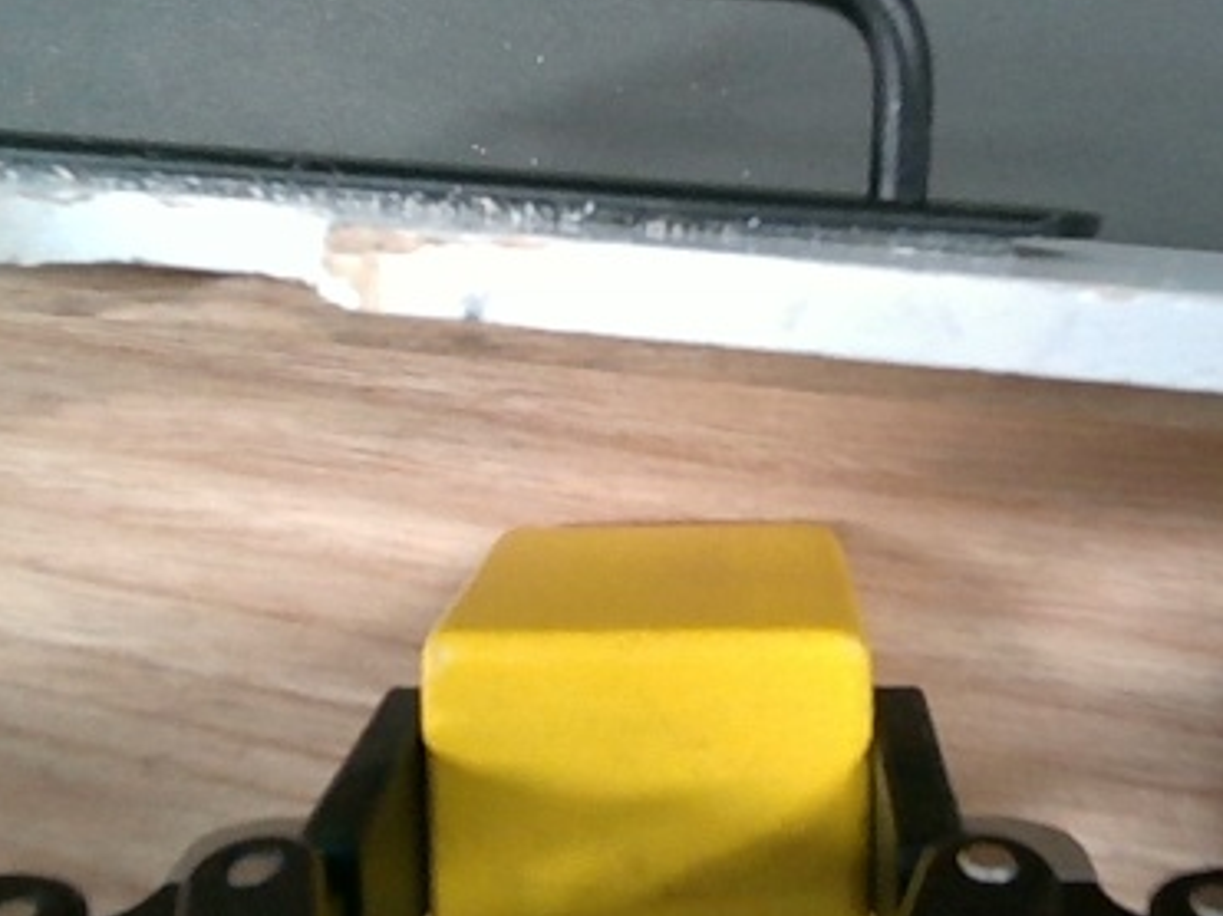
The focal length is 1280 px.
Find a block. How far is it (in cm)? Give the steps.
Location: (647, 693)
Opposite edges: (430, 787), (865, 787)
Apparent span = 865 - 430 = 435 px
Physical span ≈ 4.7 cm
Depth = focal length × physical span / apparent span = 1280 × 4.7 / 435 = 13.8 cm
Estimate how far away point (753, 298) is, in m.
0.125
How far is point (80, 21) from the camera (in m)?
0.307
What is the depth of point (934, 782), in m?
0.135
